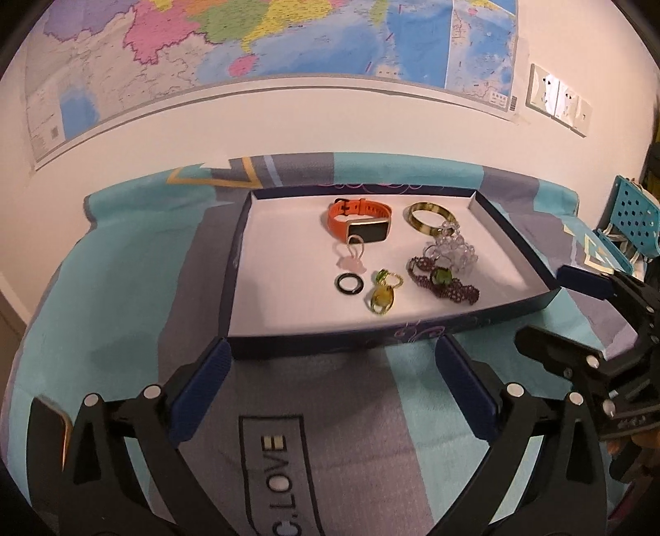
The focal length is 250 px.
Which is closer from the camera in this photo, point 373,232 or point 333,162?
point 373,232

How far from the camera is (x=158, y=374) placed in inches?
5.47

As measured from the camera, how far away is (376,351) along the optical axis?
169 millimetres

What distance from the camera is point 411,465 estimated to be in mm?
110

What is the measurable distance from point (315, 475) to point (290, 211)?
0.254 meters

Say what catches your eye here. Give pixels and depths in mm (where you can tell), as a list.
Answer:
- yellow-green bangle (431,217)
- pink charm (357,260): 218 mm
- shallow dark-blue tray (446,330)
- black ring (350,285)
- clear bead bracelet (452,250)
- map (248,50)

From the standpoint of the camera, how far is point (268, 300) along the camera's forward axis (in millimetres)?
194

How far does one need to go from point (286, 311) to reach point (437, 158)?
0.327 m

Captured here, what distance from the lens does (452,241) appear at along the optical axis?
24.7 centimetres

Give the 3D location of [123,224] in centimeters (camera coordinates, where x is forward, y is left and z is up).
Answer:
(28.2, 31.4, 6.3)

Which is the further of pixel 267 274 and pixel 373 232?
pixel 373 232

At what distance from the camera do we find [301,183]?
0.335m

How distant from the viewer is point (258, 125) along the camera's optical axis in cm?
29.2

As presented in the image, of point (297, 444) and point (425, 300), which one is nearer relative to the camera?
point (297, 444)

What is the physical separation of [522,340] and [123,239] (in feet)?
1.354

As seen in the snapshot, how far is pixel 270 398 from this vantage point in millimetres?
141

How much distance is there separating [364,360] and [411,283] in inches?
3.30

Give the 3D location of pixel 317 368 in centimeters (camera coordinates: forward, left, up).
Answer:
(15.8, 1.0, -6.8)
